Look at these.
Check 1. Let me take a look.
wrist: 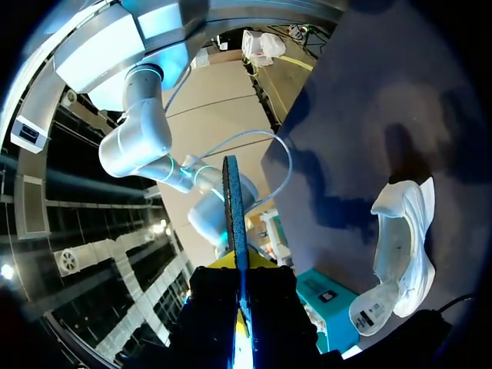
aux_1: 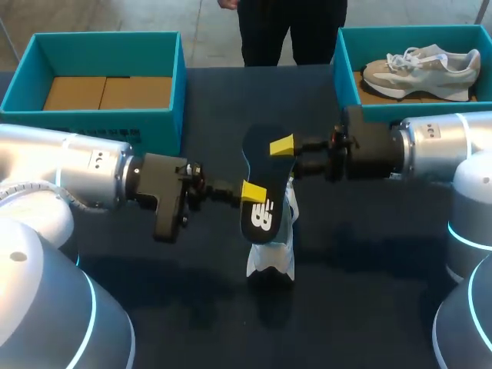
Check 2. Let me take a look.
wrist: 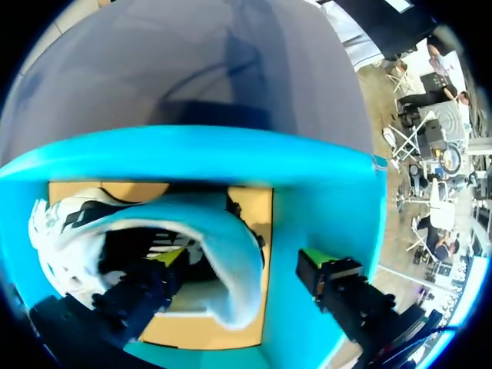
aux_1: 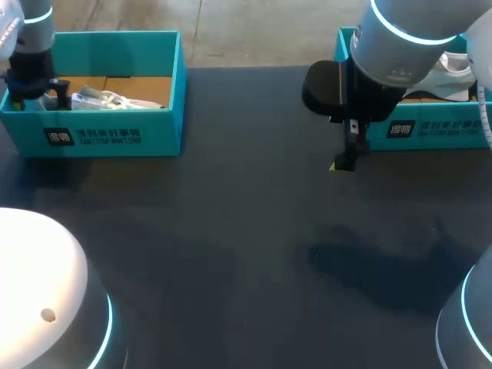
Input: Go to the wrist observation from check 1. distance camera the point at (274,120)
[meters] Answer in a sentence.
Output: The camera is 2.26 meters from the point at (274,120).
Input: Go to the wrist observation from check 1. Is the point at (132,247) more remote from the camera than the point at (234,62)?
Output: Yes
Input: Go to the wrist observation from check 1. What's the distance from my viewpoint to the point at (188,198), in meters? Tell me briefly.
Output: Around 2.09 meters.
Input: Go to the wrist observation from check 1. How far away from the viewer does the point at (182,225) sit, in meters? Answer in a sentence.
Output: Its depth is about 2.12 meters.
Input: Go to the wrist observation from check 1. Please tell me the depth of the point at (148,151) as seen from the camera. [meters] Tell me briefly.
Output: About 0.30 meters from the camera.
